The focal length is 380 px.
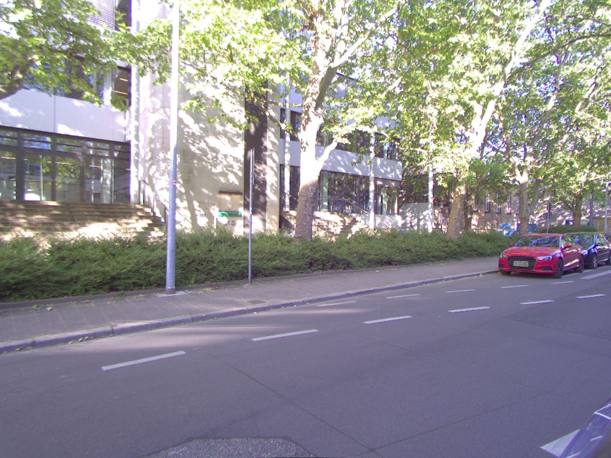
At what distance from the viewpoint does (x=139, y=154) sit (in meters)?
17.4

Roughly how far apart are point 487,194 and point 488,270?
124 feet

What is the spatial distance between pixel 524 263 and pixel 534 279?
35.2 inches

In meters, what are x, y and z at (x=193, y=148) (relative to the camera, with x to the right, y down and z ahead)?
(-4.97, -3.44, 16.78)

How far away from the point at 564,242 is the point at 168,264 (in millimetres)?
12554

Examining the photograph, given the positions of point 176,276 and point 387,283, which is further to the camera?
point 387,283

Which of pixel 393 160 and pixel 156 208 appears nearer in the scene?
pixel 156 208

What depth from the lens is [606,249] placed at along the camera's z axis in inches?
621

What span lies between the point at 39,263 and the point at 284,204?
1486 cm

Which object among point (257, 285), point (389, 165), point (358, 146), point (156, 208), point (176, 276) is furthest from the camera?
point (389, 165)

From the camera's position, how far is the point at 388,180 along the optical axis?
1328 inches

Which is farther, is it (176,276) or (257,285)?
(257,285)

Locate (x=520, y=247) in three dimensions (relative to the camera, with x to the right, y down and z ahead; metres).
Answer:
(7.22, 0.58, 12.81)

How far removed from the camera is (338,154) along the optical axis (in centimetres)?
2944

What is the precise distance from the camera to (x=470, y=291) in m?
9.30

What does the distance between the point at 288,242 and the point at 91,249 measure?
5.48 m

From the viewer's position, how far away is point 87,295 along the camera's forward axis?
713cm

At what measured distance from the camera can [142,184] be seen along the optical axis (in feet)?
55.2

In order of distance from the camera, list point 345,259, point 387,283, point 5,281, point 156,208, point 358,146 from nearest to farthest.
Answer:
point 5,281, point 387,283, point 345,259, point 156,208, point 358,146

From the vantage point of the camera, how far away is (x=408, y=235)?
51.4ft

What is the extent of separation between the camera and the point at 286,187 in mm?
21418

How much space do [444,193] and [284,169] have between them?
30.6 metres

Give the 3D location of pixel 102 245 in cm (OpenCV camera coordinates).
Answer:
(-454, 36, 843)
